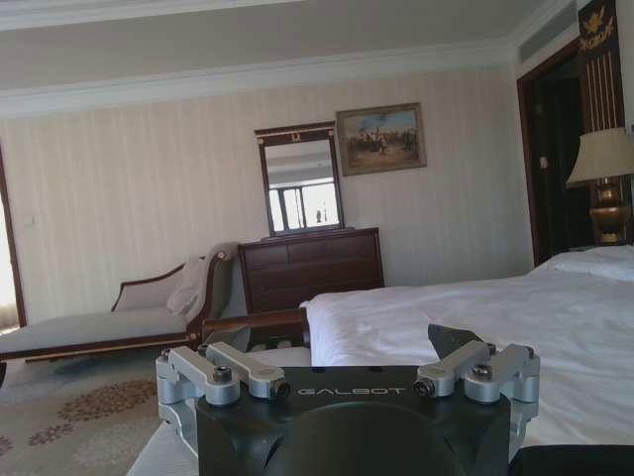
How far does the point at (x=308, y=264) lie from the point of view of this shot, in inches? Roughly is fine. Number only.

126

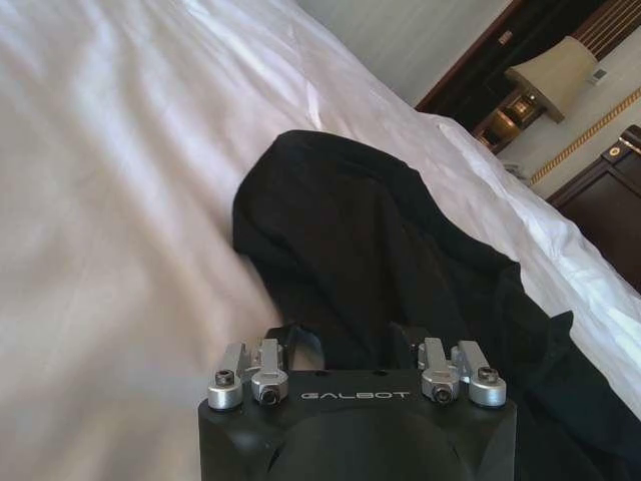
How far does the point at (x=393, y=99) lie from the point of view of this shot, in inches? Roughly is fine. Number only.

40

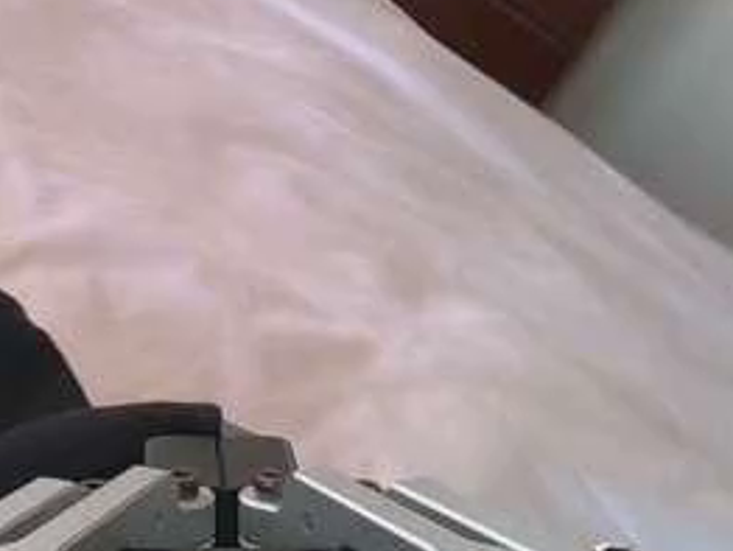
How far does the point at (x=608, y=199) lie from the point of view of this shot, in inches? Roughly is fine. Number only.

48

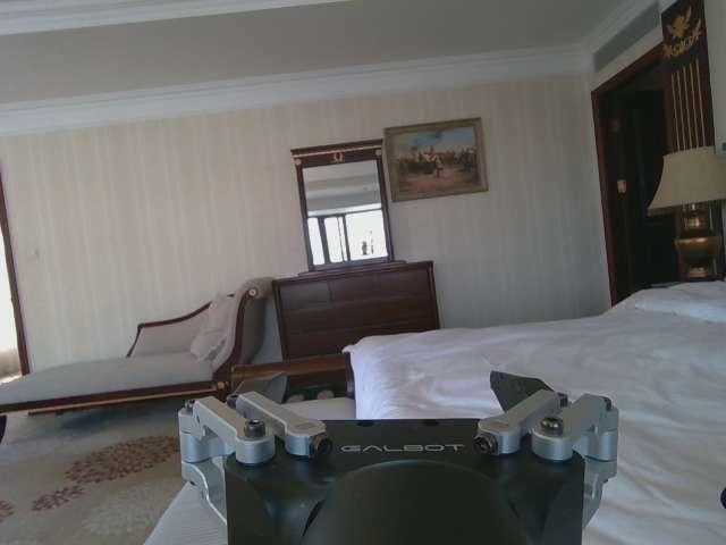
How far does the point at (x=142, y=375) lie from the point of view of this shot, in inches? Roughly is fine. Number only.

118

